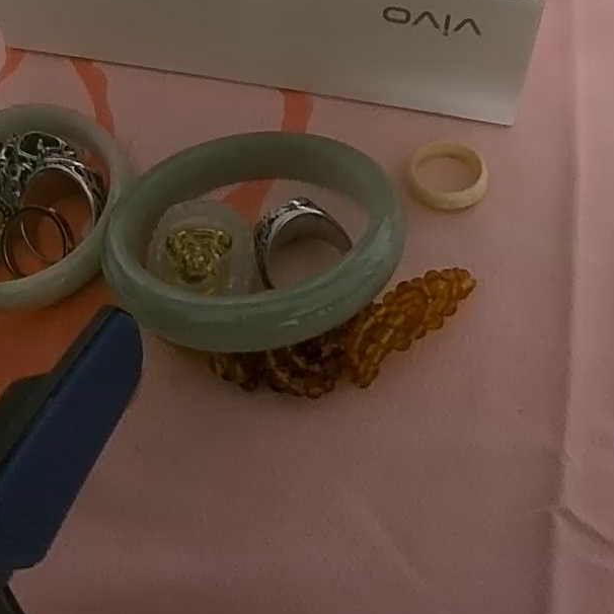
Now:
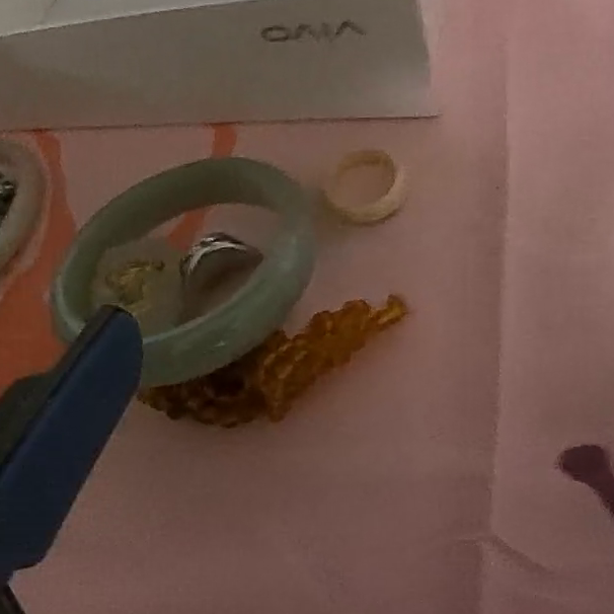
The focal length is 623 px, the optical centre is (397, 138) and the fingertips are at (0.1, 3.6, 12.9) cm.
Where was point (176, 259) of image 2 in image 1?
[248, 225]
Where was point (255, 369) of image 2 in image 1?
[349, 335]
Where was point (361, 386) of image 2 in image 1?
[444, 362]
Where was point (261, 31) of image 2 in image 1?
[383, 10]
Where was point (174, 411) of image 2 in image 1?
[250, 381]
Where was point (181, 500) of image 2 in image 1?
[249, 468]
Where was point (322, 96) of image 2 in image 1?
[407, 85]
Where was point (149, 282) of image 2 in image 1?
[219, 247]
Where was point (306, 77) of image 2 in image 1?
[395, 63]
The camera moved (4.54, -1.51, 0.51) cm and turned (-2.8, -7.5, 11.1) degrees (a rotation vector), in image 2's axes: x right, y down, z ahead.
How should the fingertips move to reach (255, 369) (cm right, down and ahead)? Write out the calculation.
Match in image 1: (349, 335)
Lens distortion: significant, but it mostly cancels in the depth
Corrected for the turn = (349, 335) rotated by (2.8, 7.5, -11.1) degrees = (466, 300)
Disparity in x = 466 − 255 = 211 px
Pixels from centre = 466 − 397 = 69 px
Depth = (focal length × move right − pixels from centre × move ahead) / disparity = (623 × 4.54 − 69 × 0.51) / 211 = (2828.42 − 35.19) / 211 = 2793.23 / 211 = 13.2 cm
Right of the camera ≈ -3.2 cm
Down from the camera ≈ 5.2 cm
From the fingertips = (right, down, depth) − fingertips = (-3.2, 5.2, 13.2) − (0.1, 3.6, 12.9) = (-3.3, 1.6, 0.3) cm
Is that point where the fingertips would close? maybe
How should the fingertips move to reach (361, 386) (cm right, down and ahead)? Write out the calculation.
Match in image 1: (444, 362)
Lens distortion: significant, but it mostly cancels in the depth
Corrected for the turn = (444, 362) rotated by (2.8, 7.5, -11.1) degrees = (565, 312)
Disparity in x = 565 − 361 = 204 px
Pixels from centre = 565 − 397 = 168 px
Depth = (focal length × move right − pixels from centre × move ahead) / disparity = (623 × 4.54 − 168 × 0.51) / 204 = (2828.42 − 85.68) / 204 = 2742.74 / 204 = 13.4 cm
Right of the camera ≈ -0.8 cm
Down from the camera ≈ 5.7 cm
From the fingertips = (right, down, depth) − fingertips = (-0.8, 5.7, 13.4) − (0.1, 3.6, 12.9) = (-0.9, 2.1, 0.5) cm
Is that point where the fingertips would close? no
